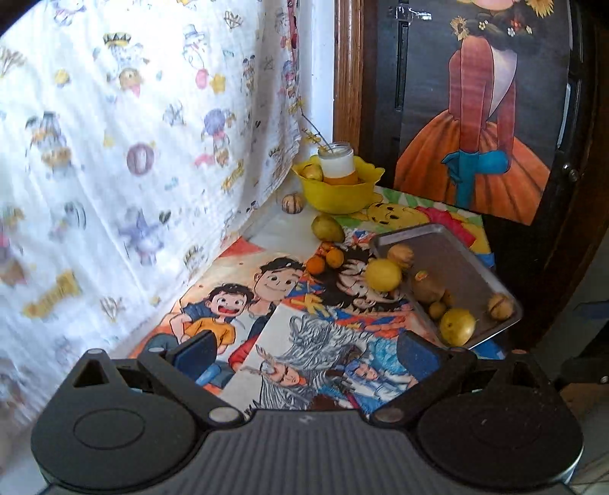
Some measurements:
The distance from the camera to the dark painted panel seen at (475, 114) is 71.1 centimeters.
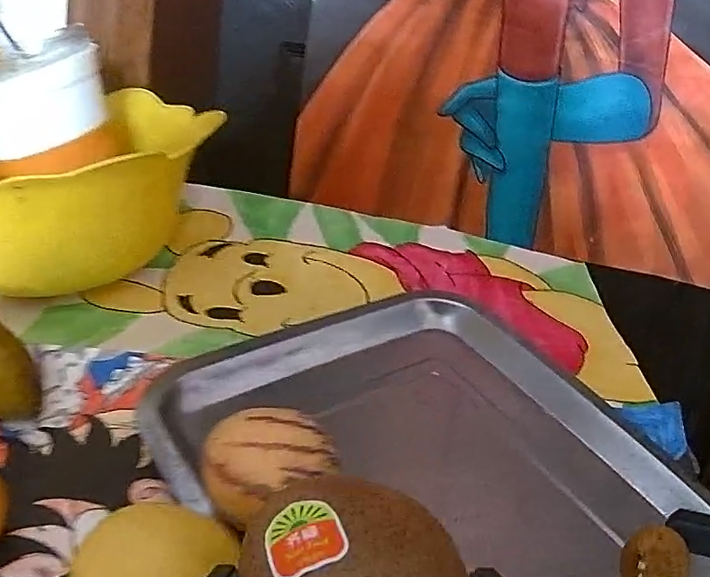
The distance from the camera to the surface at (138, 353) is 31.6 centimeters.
